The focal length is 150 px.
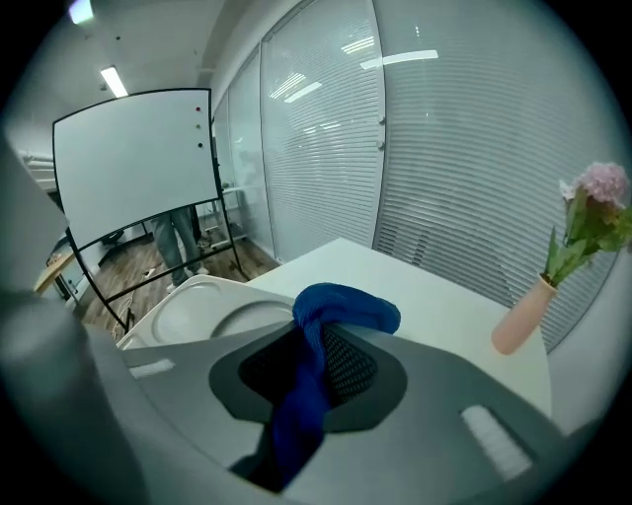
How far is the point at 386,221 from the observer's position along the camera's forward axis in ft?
2.07

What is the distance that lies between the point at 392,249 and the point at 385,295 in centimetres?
44.8

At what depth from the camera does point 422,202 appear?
0.48 m

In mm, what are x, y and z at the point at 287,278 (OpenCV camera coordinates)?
(-59, 66, 318)

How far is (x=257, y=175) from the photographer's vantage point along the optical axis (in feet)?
4.52

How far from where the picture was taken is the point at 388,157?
1.675 ft

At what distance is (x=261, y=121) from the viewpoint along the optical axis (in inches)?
40.15

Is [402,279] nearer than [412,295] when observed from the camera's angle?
No

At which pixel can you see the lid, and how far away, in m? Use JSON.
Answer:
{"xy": [202, 306], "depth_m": 0.134}

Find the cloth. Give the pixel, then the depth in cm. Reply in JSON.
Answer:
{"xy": [332, 312], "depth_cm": 9.8}

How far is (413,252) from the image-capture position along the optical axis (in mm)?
574

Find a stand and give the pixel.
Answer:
(139, 167)

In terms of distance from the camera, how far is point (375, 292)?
0.917ft

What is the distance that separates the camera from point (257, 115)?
40.44 inches

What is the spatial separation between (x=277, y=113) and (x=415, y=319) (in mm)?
1343

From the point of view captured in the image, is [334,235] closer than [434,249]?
No

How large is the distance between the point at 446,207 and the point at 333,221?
580 mm

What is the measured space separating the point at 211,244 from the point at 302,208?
181.8 centimetres

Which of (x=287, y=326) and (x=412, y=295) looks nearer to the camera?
(x=287, y=326)

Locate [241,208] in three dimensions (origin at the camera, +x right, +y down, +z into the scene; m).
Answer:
(-1.099, -0.593, 2.057)
